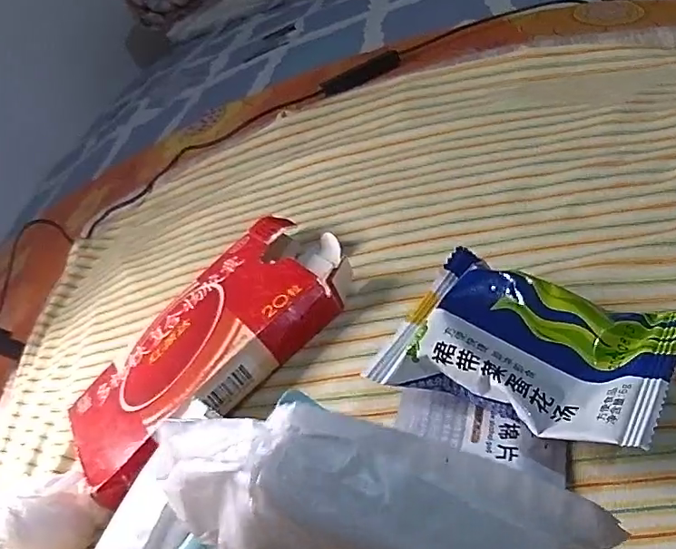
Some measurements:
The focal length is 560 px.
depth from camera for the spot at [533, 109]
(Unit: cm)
27 cm.
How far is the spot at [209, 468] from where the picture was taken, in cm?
Estimated at 9 cm.
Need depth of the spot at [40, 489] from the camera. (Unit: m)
0.20 m, roughly.
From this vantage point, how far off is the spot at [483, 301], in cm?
Maybe 17 cm.
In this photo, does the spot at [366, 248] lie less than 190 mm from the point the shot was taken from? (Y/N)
N
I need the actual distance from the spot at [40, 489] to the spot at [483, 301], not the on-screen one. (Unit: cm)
About 19 cm apart.
